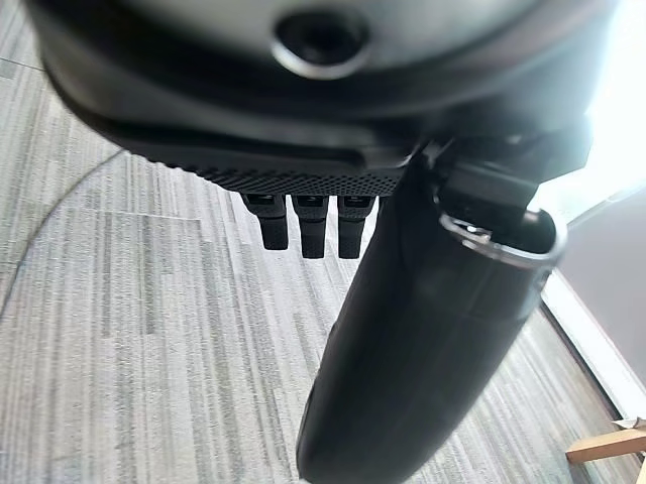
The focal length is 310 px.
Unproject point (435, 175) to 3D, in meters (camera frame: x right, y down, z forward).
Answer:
(0.021, -0.017, 0.065)

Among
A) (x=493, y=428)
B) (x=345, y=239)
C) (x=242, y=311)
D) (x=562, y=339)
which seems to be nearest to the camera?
(x=345, y=239)

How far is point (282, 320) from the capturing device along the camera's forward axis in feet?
2.456

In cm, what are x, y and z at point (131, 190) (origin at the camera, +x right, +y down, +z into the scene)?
(-48.5, -15.0, 72.1)

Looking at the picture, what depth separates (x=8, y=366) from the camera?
0.459 m

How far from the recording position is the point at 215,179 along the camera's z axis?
8.4 cm

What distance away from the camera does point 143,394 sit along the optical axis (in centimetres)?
53.3

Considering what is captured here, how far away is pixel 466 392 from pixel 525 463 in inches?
46.14

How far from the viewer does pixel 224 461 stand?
21.39 inches

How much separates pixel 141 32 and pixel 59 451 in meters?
0.637

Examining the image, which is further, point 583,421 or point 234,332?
point 583,421

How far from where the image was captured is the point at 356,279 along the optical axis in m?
0.081

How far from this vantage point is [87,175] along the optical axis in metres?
0.682

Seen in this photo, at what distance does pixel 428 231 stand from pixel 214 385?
2.132 ft

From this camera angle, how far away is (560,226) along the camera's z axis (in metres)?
0.069

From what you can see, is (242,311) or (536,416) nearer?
(242,311)

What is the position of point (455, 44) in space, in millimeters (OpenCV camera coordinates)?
(20, -35, 51)

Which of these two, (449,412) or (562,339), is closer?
(449,412)

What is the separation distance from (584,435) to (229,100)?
1.634 meters

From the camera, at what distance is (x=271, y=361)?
0.680m

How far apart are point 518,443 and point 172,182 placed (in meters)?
1.266

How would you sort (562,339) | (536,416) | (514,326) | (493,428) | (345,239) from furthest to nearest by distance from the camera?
(562,339), (536,416), (493,428), (345,239), (514,326)
